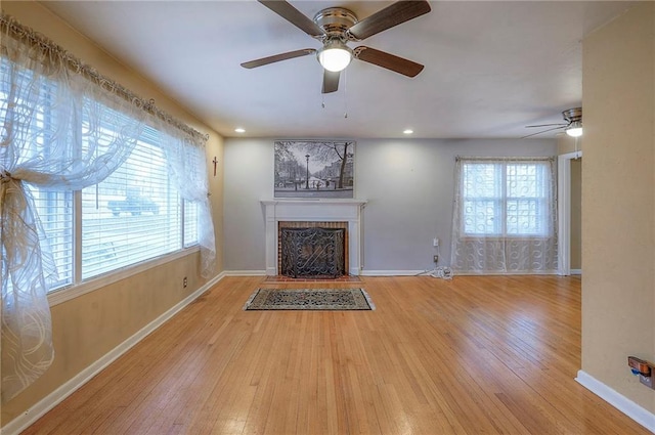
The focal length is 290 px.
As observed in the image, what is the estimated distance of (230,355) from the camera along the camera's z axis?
2305mm

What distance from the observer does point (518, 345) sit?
98.3 inches

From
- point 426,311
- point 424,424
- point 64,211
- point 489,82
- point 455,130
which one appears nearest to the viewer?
point 424,424

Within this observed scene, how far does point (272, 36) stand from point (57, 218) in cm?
179

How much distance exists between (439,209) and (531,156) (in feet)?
5.83

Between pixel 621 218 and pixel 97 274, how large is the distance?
3427 millimetres

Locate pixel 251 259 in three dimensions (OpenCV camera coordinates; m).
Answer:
(-1.28, 0.70, 4.90)

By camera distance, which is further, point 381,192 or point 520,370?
point 381,192

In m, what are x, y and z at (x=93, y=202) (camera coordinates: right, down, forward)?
(-1.68, -0.11, 2.10)

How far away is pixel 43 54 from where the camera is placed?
163cm

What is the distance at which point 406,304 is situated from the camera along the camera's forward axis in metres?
3.52

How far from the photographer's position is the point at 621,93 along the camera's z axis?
5.55ft

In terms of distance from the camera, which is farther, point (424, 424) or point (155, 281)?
point (155, 281)

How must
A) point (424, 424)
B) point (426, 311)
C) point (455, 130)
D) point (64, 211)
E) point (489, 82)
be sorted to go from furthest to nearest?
point (455, 130), point (426, 311), point (489, 82), point (64, 211), point (424, 424)

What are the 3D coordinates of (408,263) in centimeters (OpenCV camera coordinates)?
(139, 79, 500)

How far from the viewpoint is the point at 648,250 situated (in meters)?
1.57

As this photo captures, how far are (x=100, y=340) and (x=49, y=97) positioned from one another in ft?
5.38

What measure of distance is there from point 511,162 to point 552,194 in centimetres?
86

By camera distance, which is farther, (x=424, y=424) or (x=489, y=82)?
(x=489, y=82)

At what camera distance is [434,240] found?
4.97 meters

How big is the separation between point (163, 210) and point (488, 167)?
191 inches

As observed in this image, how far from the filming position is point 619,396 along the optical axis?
67.4 inches

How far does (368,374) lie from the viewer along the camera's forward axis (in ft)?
6.72
